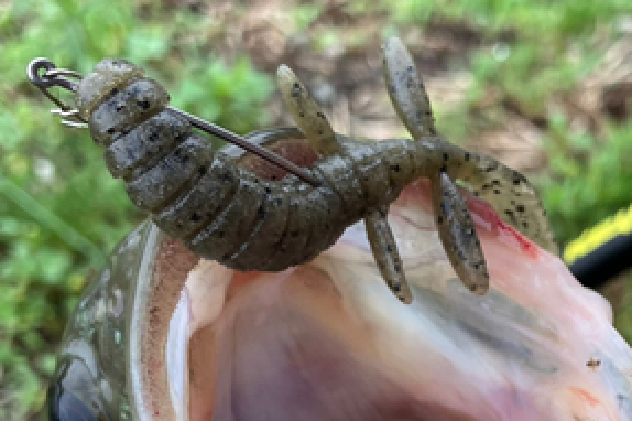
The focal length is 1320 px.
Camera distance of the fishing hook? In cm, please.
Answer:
18 centimetres
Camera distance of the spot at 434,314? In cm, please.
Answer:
22 centimetres
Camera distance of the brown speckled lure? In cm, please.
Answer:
19 centimetres
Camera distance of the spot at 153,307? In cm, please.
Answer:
20 centimetres
